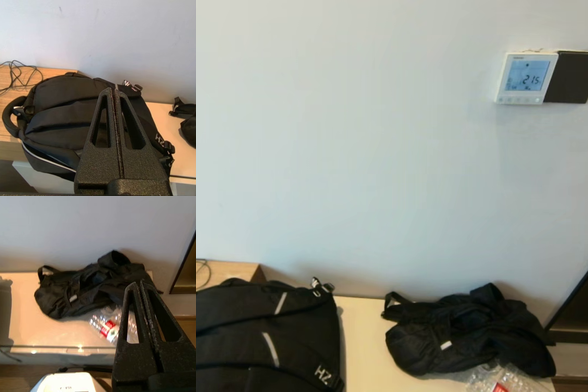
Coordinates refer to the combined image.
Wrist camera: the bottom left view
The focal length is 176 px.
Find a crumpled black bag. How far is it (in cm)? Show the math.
Position in the image: (86, 285)
Endpoints: (34, 297), (146, 272)
Size in the image = √((146 − 34)² + (297 − 272)²) = 115 px
Physical size ≈ 44.3 cm
Distance = focal length × physical size ÷ size in the image = 176 × 44.3 ÷ 115 = 67.8 cm
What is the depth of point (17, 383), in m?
1.197
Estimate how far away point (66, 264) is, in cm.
77.5
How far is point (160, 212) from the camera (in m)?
0.517
